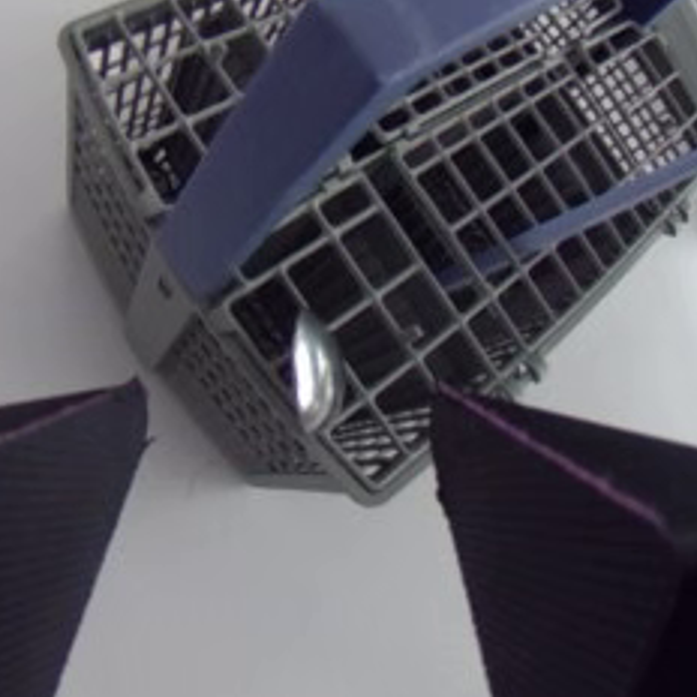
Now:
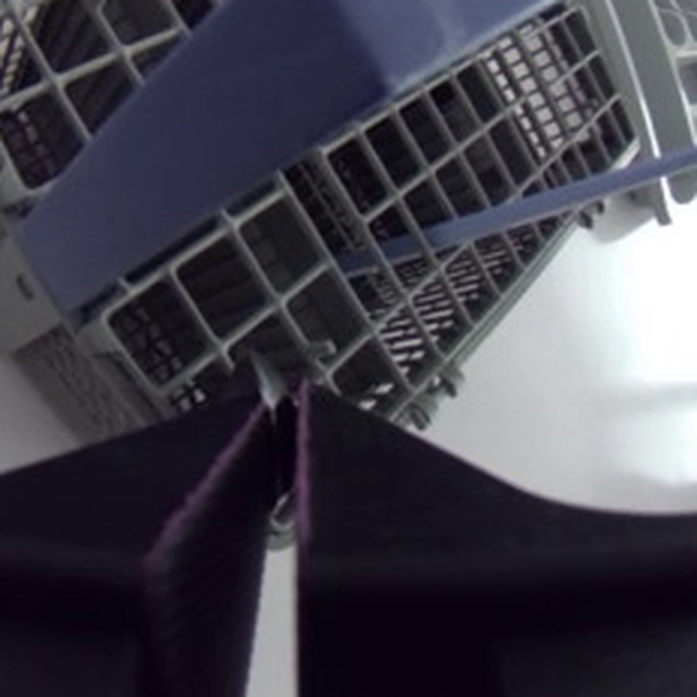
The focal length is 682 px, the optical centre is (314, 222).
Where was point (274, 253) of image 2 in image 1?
[381, 266]
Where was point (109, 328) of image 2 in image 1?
[231, 315]
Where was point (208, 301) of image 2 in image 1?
[316, 297]
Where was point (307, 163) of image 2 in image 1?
[401, 185]
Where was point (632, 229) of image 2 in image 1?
out of view
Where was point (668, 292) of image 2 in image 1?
out of view
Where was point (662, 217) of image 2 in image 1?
out of view
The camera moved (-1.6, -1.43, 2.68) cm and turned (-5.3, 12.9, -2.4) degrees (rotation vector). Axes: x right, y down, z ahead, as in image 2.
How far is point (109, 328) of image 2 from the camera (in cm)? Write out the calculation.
In image 1: (231, 315)
Lens distortion: too large to triangulate
Depth ≈ 12.3 cm
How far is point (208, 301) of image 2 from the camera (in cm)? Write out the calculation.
In image 1: (316, 297)
Lens distortion: small
With the camera's turn undone = (316, 297) rotated by (5.3, -12.9, 2.4) degrees = (158, 231)
Shift in y = 231 - 301 = -70 px
Pixels from centre = 231 - 222 = 9 px
Depth = (focal length · move down - pixels from centre · move ahead) / shift = (682 · (-1.43) - 9 · 2.68) / (-70) = (-975.26 - 24.12) / (-70) = -999.38 / (-70) = 14.3 cm
